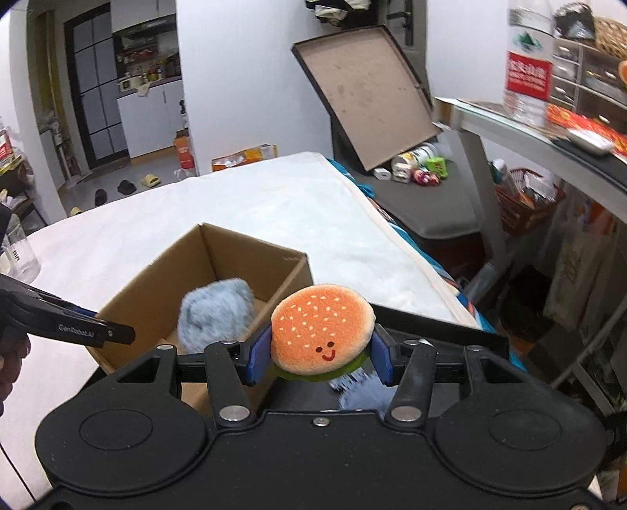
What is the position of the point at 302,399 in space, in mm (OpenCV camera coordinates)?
(-18, 139, 261)

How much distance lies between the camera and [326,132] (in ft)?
5.50

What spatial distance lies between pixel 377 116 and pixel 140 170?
2310 millimetres

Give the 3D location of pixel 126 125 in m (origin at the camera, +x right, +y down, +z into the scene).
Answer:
(-1.829, -1.235, 2.102)

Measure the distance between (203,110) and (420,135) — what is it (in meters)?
1.18

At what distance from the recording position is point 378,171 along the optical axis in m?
0.73

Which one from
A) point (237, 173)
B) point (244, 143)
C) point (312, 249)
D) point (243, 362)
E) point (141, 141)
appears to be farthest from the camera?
point (141, 141)

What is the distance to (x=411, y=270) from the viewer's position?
1.274 feet

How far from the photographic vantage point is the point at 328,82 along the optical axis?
68.0 cm

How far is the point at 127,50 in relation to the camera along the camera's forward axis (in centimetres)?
192.6

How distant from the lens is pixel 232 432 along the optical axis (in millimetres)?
50

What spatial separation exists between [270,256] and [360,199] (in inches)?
11.96

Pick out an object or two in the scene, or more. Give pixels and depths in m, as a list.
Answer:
- burger plush [322,334]: 0.115 m
- tilted board [368,90]: 0.732 m

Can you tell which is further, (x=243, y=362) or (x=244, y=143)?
(x=244, y=143)

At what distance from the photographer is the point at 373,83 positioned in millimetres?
735

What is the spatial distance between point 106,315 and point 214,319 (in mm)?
116

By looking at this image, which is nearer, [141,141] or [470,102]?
[470,102]

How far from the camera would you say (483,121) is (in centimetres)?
28.3
